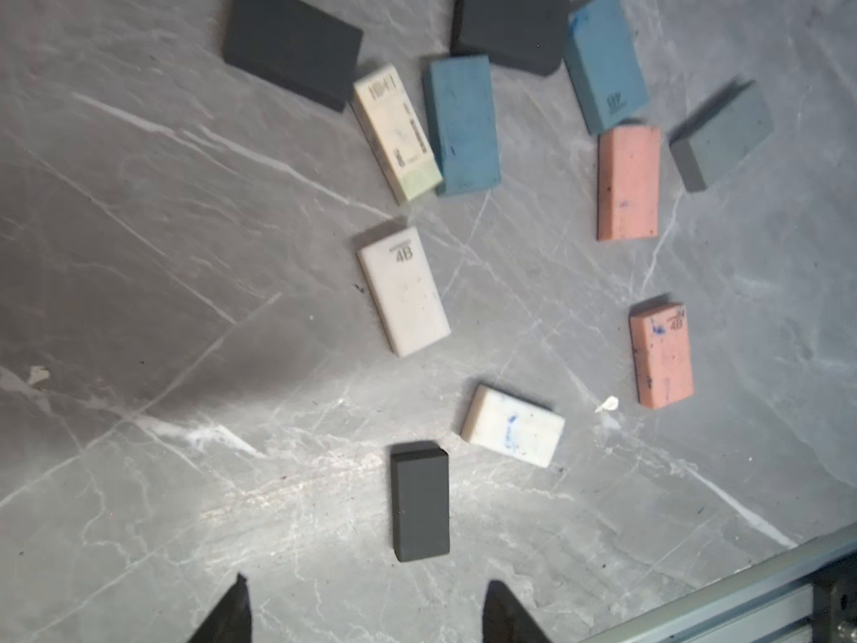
Which way and how far, horizontally and vertically, to line the fingers up with the black eraser near (290, 42) in centimeters? A rough figure will do. Use signs: + is right and down.
Answer:
(-3, -12)
left or right of the jaws: the dark grey eraser near (419, 466)
Answer:
right
How far left or right, up or down, and forward or back must the fingertips move to reach the white eraser near (394, 263) in centimeters? A rough figure will do. Use signs: + is right and down and forward.
Answer:
(+1, -5, +10)
